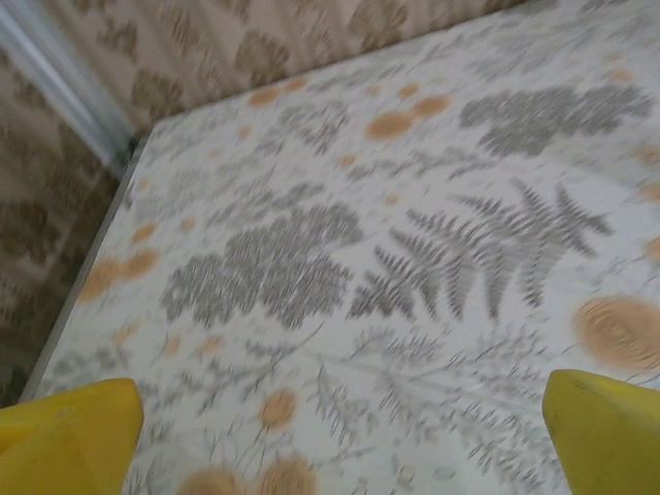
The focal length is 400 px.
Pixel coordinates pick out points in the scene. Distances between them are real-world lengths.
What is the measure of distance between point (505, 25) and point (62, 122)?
0.506 m

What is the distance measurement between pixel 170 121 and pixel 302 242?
318 mm

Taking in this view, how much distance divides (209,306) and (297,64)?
0.337m

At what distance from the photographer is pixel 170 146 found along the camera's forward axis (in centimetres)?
45.4

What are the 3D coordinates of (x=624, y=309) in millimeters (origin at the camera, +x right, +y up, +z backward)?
(144, -31, -196)

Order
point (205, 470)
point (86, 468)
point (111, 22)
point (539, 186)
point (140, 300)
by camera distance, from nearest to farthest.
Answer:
point (86, 468)
point (205, 470)
point (539, 186)
point (140, 300)
point (111, 22)

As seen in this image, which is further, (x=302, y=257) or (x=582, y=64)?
(x=582, y=64)

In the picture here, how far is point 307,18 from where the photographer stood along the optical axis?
1.470 feet

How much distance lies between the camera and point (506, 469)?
16.8 centimetres

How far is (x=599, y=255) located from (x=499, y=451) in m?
0.121

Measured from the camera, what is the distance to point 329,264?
0.889 feet

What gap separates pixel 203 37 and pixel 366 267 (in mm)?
364

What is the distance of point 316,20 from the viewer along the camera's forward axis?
0.450 m

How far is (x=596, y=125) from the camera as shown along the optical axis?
0.928 feet

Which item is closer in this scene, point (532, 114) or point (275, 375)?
point (275, 375)

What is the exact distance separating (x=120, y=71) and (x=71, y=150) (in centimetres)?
11.0

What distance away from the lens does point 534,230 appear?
9.48 inches

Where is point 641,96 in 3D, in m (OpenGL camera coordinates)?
(0.223, 0.110, -0.288)

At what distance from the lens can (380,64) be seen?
43.6 cm

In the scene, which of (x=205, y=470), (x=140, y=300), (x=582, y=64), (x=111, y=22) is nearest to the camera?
(x=205, y=470)

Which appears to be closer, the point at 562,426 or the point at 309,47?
the point at 562,426

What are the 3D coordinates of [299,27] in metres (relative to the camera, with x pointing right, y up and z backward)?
(-0.039, 0.252, -0.455)

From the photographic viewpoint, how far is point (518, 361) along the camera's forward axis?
195 mm
